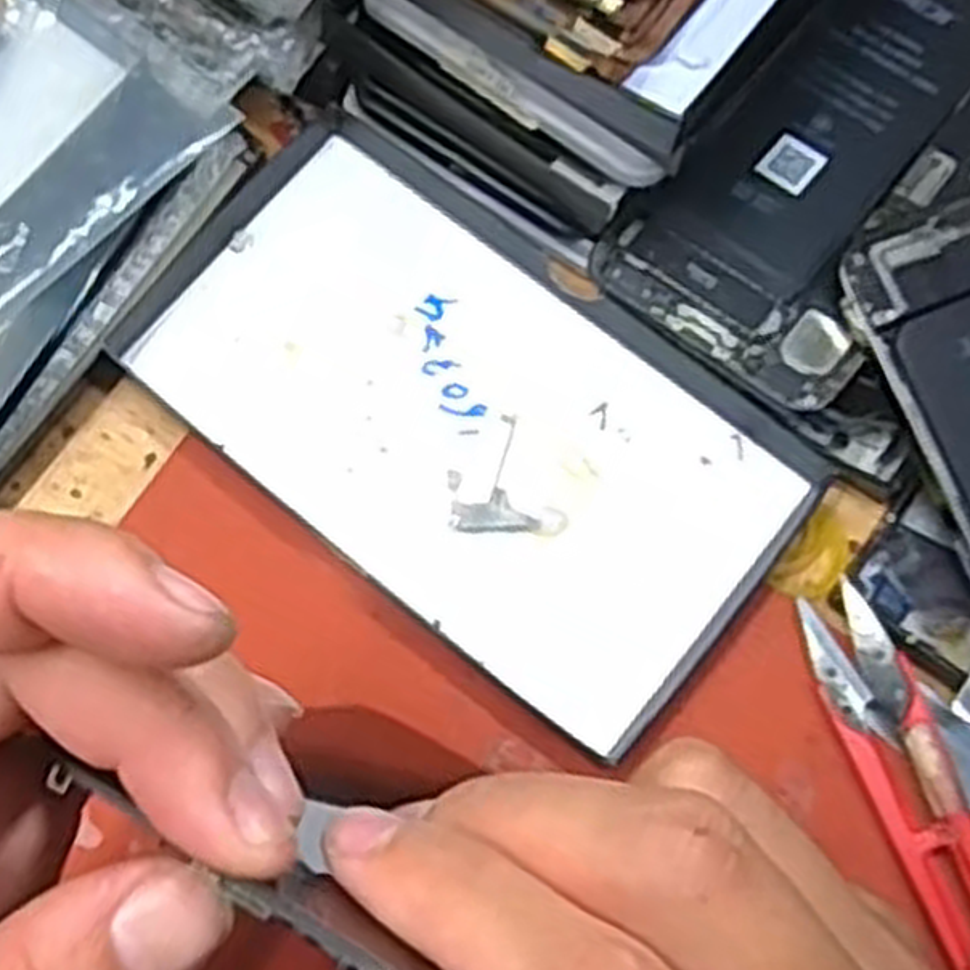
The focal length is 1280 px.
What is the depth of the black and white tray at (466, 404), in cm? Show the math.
Endpoints: (195, 245), (723, 637)
Physical size ≈ 18.5 cm
Apparent size = √((723 − 195)² + (637 − 245)²) = 658 px
Depth = focal length × physical size / apparent size = 1280 × 18.5 / 658 = 36.0 cm
